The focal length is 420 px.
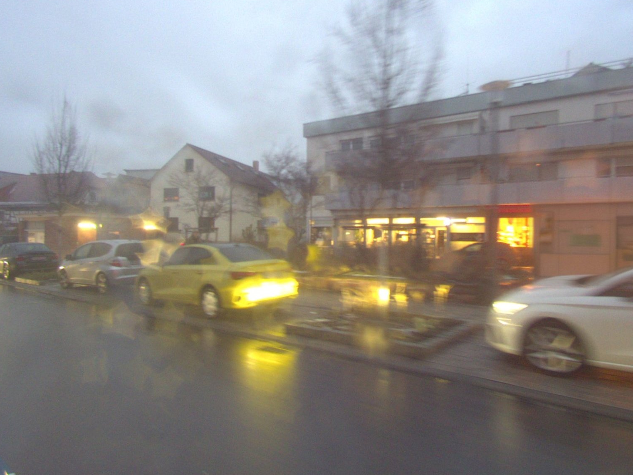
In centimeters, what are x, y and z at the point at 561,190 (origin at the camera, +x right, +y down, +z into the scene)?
(1274, -241, 2212)

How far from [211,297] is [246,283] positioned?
771mm

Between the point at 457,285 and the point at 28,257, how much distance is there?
15.9m

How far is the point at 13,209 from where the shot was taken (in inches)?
2127

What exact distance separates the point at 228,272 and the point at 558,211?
20581 mm

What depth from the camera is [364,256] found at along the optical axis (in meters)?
14.3

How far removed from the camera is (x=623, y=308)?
4293mm

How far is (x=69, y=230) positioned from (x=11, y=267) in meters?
6.91

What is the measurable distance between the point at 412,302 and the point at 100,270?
8.48 meters

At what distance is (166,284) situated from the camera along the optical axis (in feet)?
29.4

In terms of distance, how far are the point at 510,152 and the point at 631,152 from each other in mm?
5482

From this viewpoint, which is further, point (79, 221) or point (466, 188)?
point (466, 188)

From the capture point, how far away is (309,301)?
10.7m

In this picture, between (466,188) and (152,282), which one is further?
(466,188)

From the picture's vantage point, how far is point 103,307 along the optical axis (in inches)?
399

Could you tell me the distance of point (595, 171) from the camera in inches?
886

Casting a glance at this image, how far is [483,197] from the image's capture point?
24.2 m

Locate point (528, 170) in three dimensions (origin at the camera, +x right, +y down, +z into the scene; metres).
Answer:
(12.12, -3.72, 24.31)

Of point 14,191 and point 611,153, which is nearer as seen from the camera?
point 611,153

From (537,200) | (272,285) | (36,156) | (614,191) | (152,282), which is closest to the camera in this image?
(272,285)

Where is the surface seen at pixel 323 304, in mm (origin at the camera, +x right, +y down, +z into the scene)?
(181, 1816, 11789)

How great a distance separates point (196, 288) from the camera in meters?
8.23

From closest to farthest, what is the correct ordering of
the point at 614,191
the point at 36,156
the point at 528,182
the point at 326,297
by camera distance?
1. the point at 326,297
2. the point at 36,156
3. the point at 614,191
4. the point at 528,182
